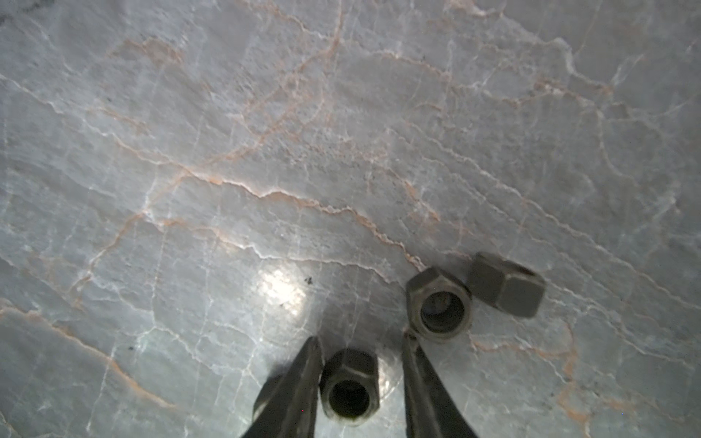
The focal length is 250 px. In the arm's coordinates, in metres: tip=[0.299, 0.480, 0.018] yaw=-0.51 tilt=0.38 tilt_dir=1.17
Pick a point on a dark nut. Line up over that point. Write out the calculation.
Dark nut: at (351, 383)
Going straight down, the gripper lands at: (367, 356)
Gap right in the picture ≈ -0.006 m
Gap up in the picture ≈ -0.010 m
Picture right, in the arm's axes = (cos(yaw), sin(yaw)) = (cos(-0.51), sin(-0.51)) = (0.873, -0.488)
Picture up, in the arm's axes = (-sin(yaw), cos(yaw)) = (0.488, 0.873)
Move = gap right × picture right + gap up × picture up = -0.006 × (0.873, -0.488) + (-0.010) × (0.488, 0.873) = (-0.010, -0.006) m
Target = tip + move = (0.299, 0.480) + (-0.010, -0.006) = (0.289, 0.474) m
Distance to move = √((-0.010)² + (-0.006)²) = 0.012 m
Lined up already (within 0.02 m)? 0.012 < 0.02, so yes
